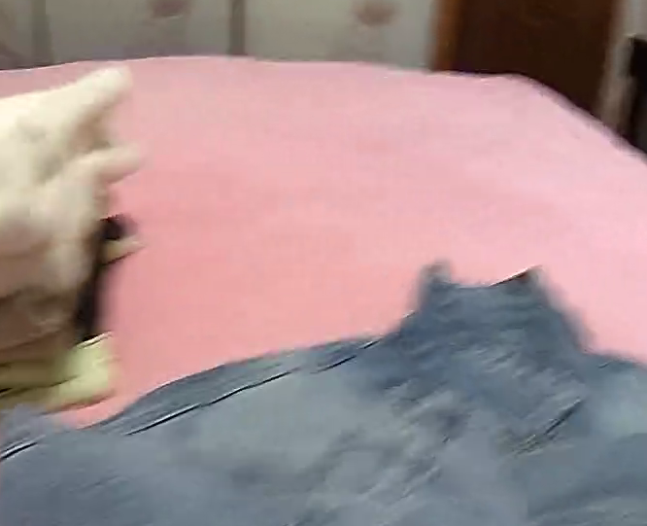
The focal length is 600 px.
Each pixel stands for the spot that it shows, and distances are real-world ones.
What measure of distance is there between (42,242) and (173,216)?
0.959ft

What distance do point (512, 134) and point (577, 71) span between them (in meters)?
2.15

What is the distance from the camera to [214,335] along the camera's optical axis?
0.43 m

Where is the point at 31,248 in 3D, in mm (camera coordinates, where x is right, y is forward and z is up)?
(-159, 305, 13)

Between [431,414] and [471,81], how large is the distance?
1197 mm

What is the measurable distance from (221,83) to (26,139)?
2.843 ft

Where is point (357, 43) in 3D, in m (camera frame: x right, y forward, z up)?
(0.137, 2.031, 0.781)

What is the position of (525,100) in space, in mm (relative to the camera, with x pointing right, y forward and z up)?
(455, 1272, 377)

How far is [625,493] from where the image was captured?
31.5cm

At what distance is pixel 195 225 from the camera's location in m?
0.58

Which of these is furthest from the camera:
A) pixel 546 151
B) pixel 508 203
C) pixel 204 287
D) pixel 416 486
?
pixel 546 151

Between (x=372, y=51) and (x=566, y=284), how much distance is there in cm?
170.1

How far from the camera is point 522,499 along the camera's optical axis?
0.31 meters

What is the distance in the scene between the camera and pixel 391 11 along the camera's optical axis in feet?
6.52

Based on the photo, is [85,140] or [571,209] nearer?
[85,140]

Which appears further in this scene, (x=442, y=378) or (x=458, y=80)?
(x=458, y=80)

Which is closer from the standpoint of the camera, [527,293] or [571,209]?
[527,293]

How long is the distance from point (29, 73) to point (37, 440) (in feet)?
4.16

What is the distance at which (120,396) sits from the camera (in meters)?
0.36

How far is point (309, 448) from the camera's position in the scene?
323mm

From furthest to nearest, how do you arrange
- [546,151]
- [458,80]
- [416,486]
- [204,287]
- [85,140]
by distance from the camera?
[458,80] → [546,151] → [204,287] → [85,140] → [416,486]

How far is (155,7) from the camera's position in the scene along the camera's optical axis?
6.189ft

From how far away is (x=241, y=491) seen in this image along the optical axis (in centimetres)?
26.9
